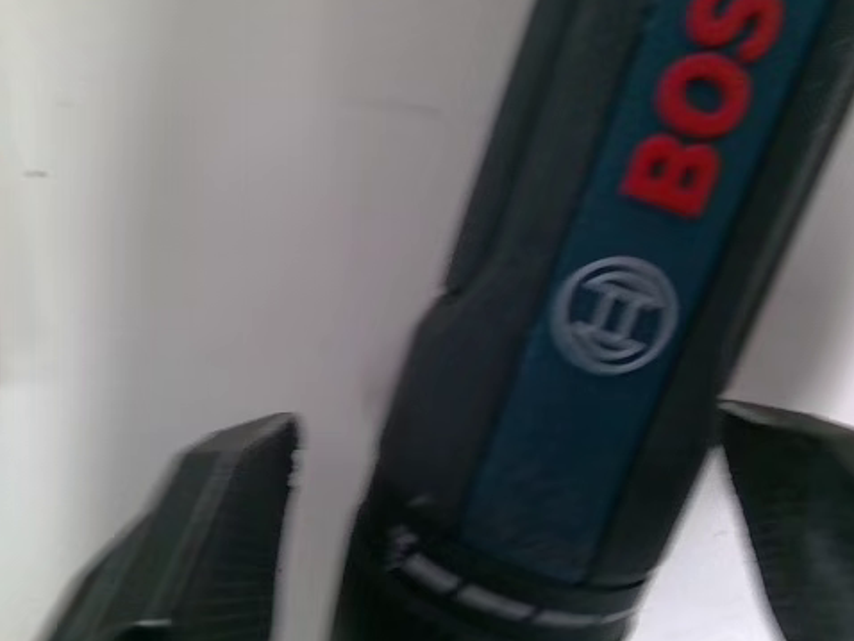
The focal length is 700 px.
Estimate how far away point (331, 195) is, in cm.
9.7
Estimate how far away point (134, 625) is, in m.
0.061
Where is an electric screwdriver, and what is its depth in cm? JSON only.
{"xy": [678, 99], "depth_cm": 7.0}
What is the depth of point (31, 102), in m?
0.098
